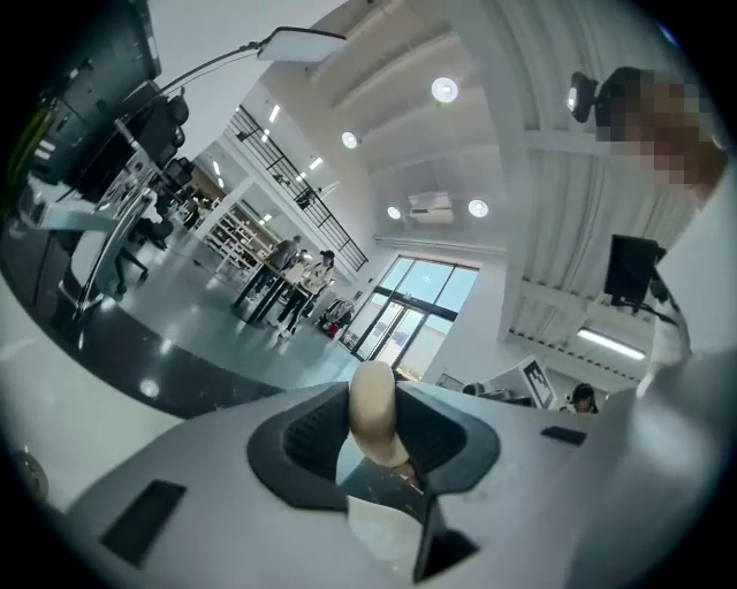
Along the camera's viewing axis, the surface at 303,159 is 5.19 metres out.
The surface at 495,192 lies at roughly 3.77 metres from the camera.
The distance from the camera to the surface at 496,217 is 4.28 metres.
As for the surface at 522,283 and the surface at 404,328, the farther away is the surface at 404,328.
The camera depth at the surface at 352,192 is 6.28 metres.
Looking through the camera, the surface at 416,322 is about 5.38 metres away.
From the surface at 496,217 to the surface at 495,192 it is 0.80 metres.
The real-world distance between the surface at 303,159 and the surface at 416,322 is approximately 7.08 metres.
